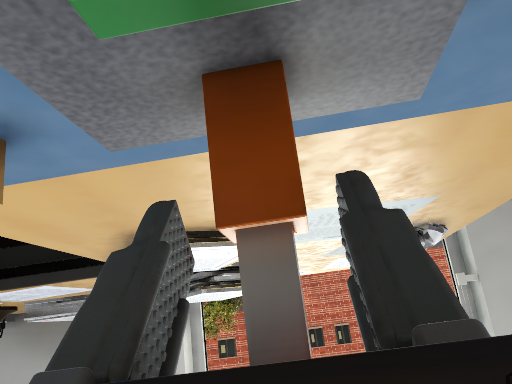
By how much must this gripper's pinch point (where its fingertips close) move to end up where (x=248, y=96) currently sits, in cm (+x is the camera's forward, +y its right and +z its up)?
(0.6, -0.5, 4.6)

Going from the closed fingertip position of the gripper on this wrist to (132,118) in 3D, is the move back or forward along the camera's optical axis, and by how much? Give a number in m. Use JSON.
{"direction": "forward", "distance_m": 0.039}

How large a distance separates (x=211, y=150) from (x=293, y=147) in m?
0.030

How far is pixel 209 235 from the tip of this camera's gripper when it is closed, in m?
0.537

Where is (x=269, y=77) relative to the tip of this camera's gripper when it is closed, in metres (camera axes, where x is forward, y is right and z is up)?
(0.007, 0.003, 0.053)

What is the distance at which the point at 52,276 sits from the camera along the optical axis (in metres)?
1.053

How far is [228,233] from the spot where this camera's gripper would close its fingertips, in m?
0.013

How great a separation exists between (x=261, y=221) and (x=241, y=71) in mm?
59

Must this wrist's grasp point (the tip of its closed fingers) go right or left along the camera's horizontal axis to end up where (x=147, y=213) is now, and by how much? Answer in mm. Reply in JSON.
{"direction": "left", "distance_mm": 38}

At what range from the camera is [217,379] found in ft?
0.211

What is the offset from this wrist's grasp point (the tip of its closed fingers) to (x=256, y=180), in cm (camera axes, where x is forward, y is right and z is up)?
(-0.4, -0.2, 1.4)

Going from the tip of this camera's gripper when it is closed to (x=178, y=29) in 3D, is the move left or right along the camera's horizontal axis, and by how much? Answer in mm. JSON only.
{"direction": "left", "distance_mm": 27}

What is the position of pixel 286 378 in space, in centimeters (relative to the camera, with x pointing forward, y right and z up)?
(6.2, 0.4, -2.7)

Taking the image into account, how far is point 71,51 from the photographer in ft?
0.471

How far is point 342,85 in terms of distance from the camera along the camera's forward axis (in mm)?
187

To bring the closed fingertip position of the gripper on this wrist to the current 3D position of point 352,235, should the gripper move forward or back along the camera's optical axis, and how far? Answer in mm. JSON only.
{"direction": "back", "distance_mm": 43}

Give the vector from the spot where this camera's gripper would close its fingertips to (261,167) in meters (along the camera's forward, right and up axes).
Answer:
(-0.003, 0.000, 0.019)

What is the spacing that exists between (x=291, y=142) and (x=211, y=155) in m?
0.029

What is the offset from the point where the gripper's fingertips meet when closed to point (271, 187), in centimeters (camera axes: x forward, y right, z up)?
(-0.5, 0.4, 1.2)

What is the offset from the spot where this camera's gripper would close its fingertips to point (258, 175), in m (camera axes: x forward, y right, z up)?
(-0.003, -0.001, 0.016)
